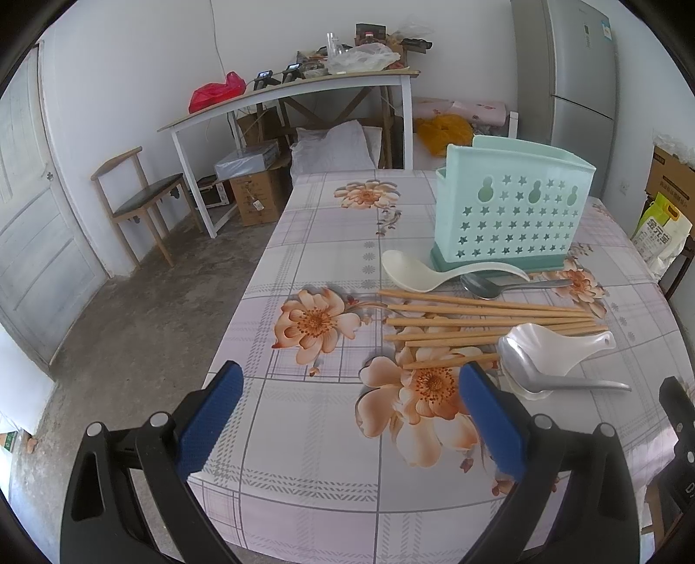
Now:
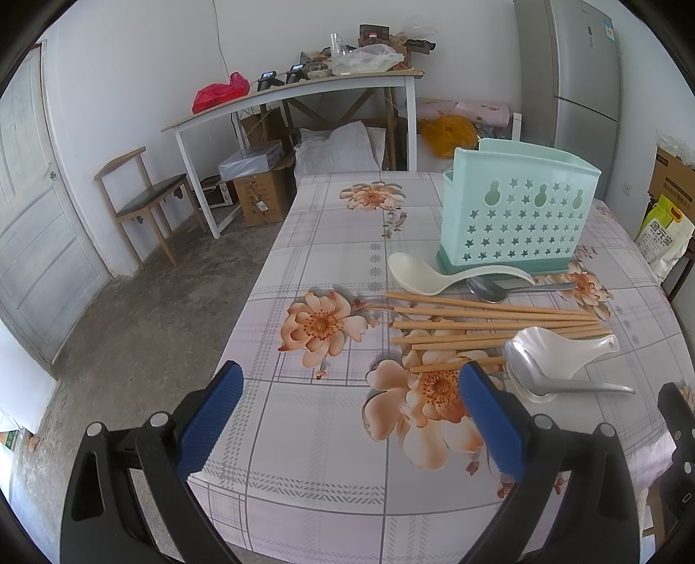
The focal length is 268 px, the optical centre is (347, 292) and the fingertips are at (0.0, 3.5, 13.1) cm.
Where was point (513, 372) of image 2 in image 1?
[507, 368]
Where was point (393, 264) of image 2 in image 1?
[386, 262]
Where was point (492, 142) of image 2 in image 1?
[485, 139]
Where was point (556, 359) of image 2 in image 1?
[550, 356]
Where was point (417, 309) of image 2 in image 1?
[410, 306]
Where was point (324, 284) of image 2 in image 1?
[318, 282]
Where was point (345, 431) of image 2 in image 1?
[339, 428]
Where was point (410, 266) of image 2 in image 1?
[404, 264]
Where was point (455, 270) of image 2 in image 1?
[448, 267]
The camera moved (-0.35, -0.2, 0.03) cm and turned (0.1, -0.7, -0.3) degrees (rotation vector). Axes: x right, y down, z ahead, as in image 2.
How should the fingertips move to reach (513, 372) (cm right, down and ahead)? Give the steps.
Same point in image 1: (507, 368)
Lens distortion: too large to triangulate
Depth by eye ≈ 17.6 cm
Right of the camera ≈ 13.2 cm
Down from the camera ≈ 6.3 cm
Offset = (right, down, depth) - fingertips = (13.2, 6.3, 17.6) - (0.0, 3.5, 13.1) = (13.2, 2.8, 4.5) cm
Between the fingers? no
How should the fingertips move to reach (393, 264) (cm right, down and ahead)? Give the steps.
Same point in image 1: (386, 262)
Lens distortion: small
Corrected for the turn = (386, 262) rotated by (-0.1, 0.7, 0.3) degrees = (389, 263)
Parallax in x = 389 - 393 = -4 px, too small to triangulate
Depth by eye ≈ 25.4 cm
Right of the camera = (x - centre x) * depth / focal length = (393 - 347) * 25.4 / 268 = 4.4 cm
Down from the camera = (y - centre y) * depth / focal length = (264 - 292) * 25.4 / 268 = -2.7 cm
Offset = (right, down, depth) - fingertips = (4.4, -2.7, 25.4) - (0.0, 3.5, 13.1) = (4.4, -6.2, 12.3) cm
Between the fingers? no
